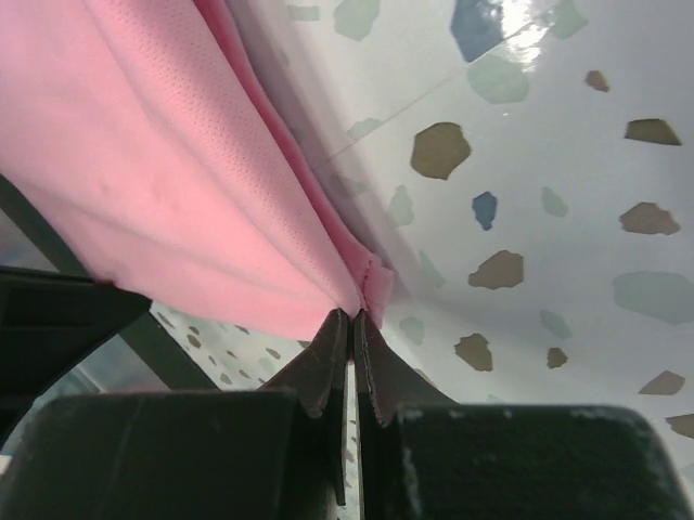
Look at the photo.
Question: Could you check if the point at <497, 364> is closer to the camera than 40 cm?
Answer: Yes.

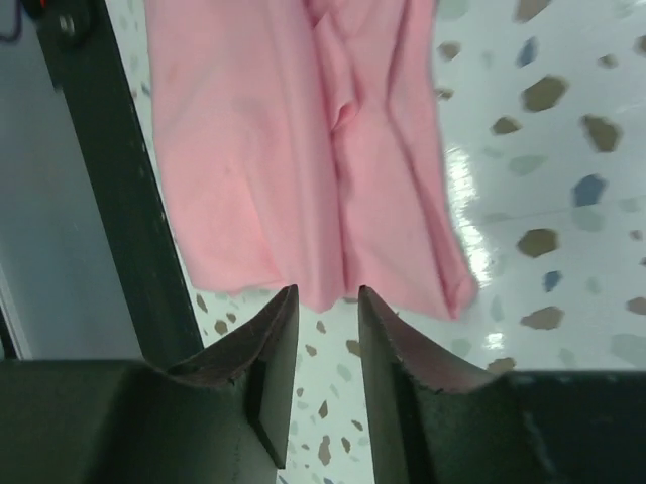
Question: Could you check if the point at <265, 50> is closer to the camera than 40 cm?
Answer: Yes.

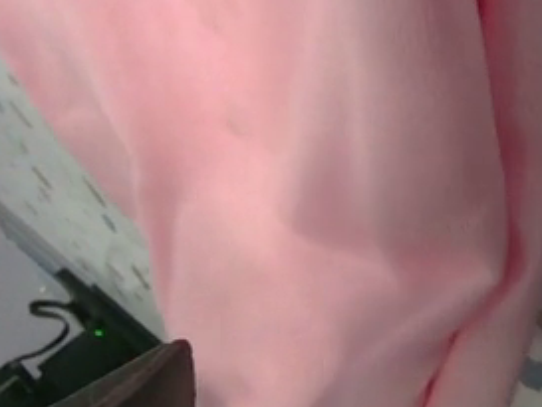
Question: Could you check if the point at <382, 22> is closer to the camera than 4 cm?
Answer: No.

